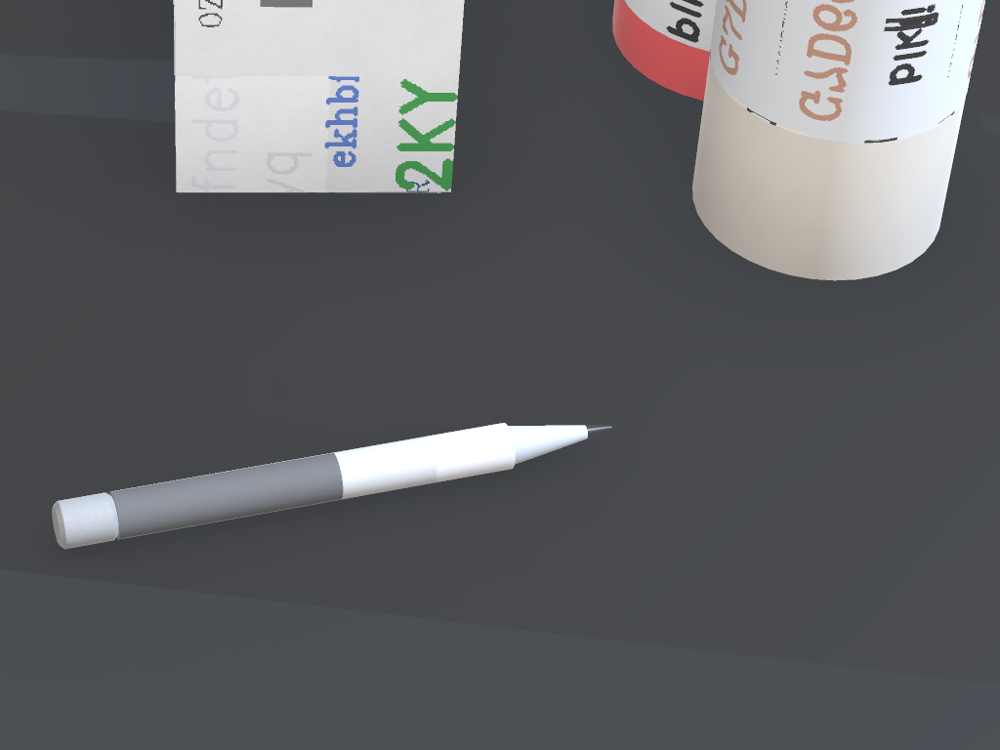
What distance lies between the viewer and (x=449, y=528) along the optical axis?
25.92 inches

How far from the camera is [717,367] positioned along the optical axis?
0.703 metres

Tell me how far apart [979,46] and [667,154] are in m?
0.098

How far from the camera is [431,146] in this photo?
0.734 metres

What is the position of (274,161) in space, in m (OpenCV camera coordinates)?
(-0.053, -0.050, 0.733)

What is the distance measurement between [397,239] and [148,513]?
115 millimetres

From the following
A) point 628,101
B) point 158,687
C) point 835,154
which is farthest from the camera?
point 628,101

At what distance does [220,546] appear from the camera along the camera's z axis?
65.0cm

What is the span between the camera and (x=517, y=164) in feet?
2.477

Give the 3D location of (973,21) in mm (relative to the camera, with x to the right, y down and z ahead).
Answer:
(106, -79, 698)

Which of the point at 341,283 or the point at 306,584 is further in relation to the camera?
the point at 341,283

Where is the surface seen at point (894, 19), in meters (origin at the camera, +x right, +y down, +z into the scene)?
(0.086, -0.077, 0.681)

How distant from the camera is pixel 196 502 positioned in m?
0.647

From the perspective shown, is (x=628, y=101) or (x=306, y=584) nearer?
(x=306, y=584)

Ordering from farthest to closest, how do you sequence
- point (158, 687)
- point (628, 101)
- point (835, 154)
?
point (628, 101) > point (835, 154) > point (158, 687)

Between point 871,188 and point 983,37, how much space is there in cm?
11.4

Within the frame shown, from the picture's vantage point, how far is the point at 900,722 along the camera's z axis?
625 mm

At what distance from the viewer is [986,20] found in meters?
0.815

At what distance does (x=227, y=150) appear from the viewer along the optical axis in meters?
0.730

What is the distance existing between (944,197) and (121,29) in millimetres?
211

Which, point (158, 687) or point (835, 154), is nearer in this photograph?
point (158, 687)

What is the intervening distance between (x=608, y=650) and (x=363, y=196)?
0.155 metres

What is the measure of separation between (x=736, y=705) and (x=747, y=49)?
0.159 m
